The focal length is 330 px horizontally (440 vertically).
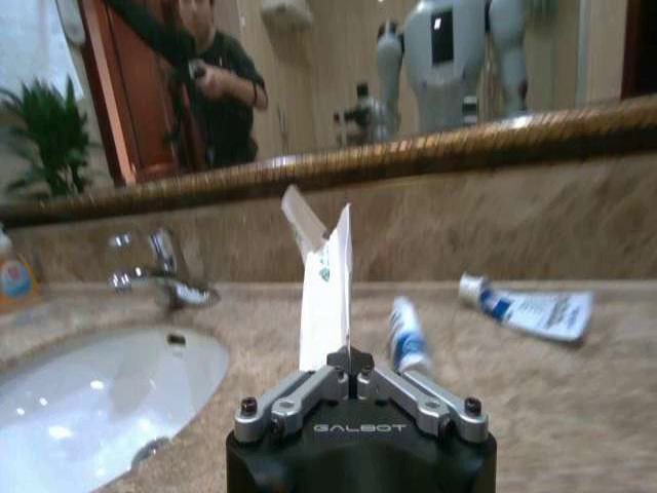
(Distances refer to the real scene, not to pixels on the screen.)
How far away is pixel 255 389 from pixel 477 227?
359mm

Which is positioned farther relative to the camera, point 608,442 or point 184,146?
point 184,146

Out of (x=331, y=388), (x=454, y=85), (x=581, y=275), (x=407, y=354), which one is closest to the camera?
(x=331, y=388)

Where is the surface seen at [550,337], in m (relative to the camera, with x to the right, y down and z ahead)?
(0.249, 0.071, 0.375)

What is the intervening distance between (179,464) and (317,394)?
226mm

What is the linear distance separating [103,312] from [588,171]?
0.872 meters

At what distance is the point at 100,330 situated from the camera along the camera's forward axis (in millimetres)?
636

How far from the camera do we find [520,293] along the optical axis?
471 millimetres

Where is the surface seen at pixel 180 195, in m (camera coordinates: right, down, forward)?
(-0.310, -0.089, 0.683)

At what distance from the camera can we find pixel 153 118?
2096 mm

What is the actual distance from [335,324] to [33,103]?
1.356 m

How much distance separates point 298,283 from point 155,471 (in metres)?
0.354

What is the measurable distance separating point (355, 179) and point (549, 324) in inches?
12.18

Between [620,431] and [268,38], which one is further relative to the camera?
[268,38]

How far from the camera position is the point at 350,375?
18.9cm

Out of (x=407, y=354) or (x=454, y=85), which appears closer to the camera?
(x=407, y=354)

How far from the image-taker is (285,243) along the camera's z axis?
625 mm

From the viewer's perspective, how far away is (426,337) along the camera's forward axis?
1.381 ft

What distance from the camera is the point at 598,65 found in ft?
4.711

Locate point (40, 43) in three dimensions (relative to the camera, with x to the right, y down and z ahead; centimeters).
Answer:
(-111.3, -60.3, 127.0)

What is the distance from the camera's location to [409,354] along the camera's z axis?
1.075ft

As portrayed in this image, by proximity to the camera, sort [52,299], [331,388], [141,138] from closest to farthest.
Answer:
1. [331,388]
2. [52,299]
3. [141,138]

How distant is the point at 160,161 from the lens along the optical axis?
2.132 meters
